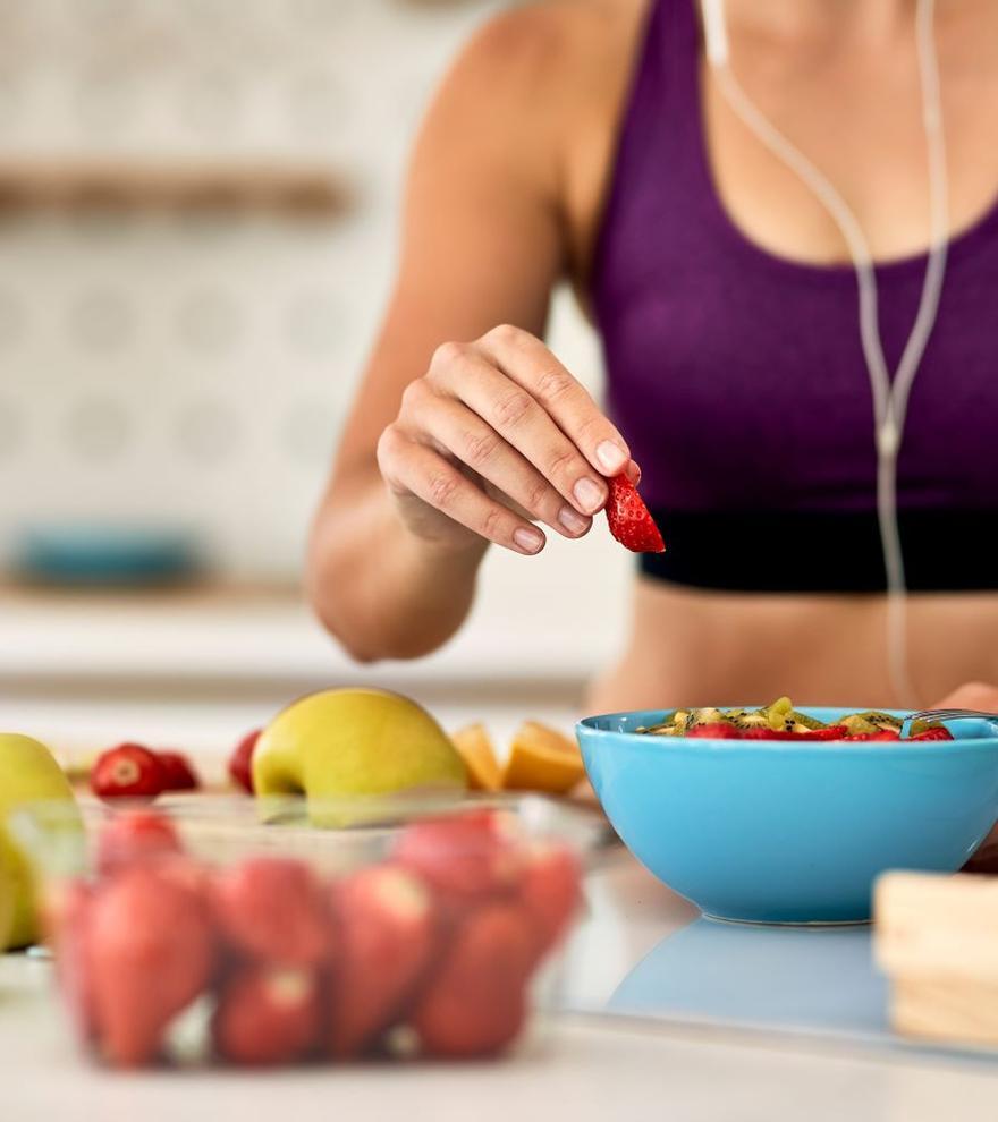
Q1. The strawberry piece at (145, 960) length? A rough figure will do.
A1. About 6 cm.

Q2. Measure the width of the strawberry piece at (145, 960) from the image. A rough figure will do.
A2. About 4 cm.

Q3. How long is the plastic container of strawberries from one end to the other? A rough figure will do.
A3. About 15 cm.

Q4. Is the width of the orange slice at (542, 761) above 6.5 cm?
A4. No.

Q5. Please compute the straight-line distance between the green apple at (355, 748) and the blue bowl on shelf at (104, 554). A rough figure will do.
A5. About 165 cm.

Q6. Which is farther away in this picture, the green apple at (355, 748) or the plastic container of strawberries?
A6. The green apple.

